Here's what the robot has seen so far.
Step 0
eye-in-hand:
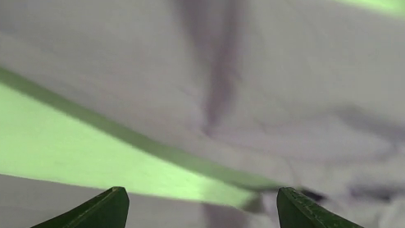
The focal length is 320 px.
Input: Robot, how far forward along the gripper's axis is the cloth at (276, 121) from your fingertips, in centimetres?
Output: 9
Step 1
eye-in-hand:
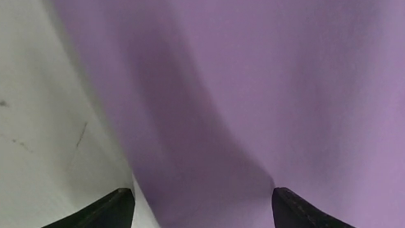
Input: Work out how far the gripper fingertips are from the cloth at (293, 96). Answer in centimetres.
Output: 6
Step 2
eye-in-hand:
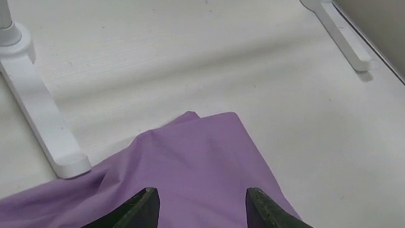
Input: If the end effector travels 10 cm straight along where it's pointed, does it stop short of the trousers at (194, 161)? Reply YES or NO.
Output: YES
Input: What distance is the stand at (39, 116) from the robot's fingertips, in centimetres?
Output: 25
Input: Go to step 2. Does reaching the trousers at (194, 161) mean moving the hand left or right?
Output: left
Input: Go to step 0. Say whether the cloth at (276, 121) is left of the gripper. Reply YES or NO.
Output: NO
